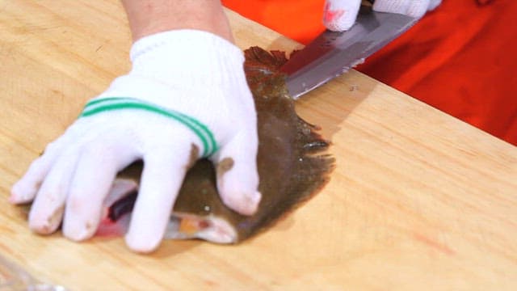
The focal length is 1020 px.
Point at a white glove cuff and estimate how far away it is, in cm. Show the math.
Location: (187, 59)
Edges: (130, 54), (242, 63)
Size in pixels = √((242 − 130)² + (63 − 54)²) = 112 px
Real size ≈ 7.7 cm
Depth = focal length × real size ÷ size in pixels = 1020 × 7.7 ÷ 112 = 70.1 cm
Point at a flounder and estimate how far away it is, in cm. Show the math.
Location: (275, 163)
Edges: (168, 238), (300, 118)
Size in pixels = √((300 − 168)² + (238 − 118)²) = 178 px
Real size ≈ 12.3 cm
Depth = focal length × real size ÷ size in pixels = 1020 × 12.3 ÷ 178 = 70.5 cm
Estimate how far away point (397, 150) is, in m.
0.760
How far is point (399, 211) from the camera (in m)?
0.712
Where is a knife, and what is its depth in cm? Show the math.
Location: (342, 50)
Edges: (287, 82), (414, 18)
Size in pixels = √((414 − 287)² + (82 − 18)²) = 142 px
Real size ≈ 11.4 cm
Depth = focal length × real size ÷ size in pixels = 1020 × 11.4 ÷ 142 = 81.9 cm
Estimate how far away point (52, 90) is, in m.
0.779
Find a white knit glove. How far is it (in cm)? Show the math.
Location: (156, 132)
Edges: (30, 224), (243, 76)
Size in pixels = √((243 − 30)² + (224 − 76)²) = 259 px
Real size ≈ 16.8 cm
Depth = focal length × real size ÷ size in pixels = 1020 × 16.8 ÷ 259 = 66.2 cm
